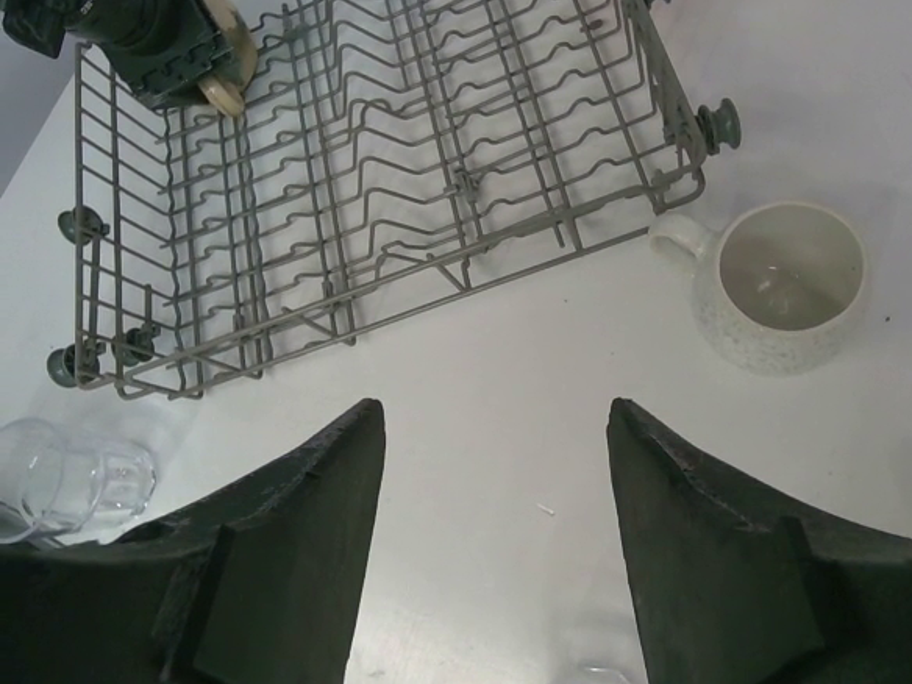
To drag the speckled white mug away from the centre of the photo, which way should it be pulled, left or right? Right.
If I poke the speckled white mug on its right side, will it slide toward the centre of the photo? Yes.
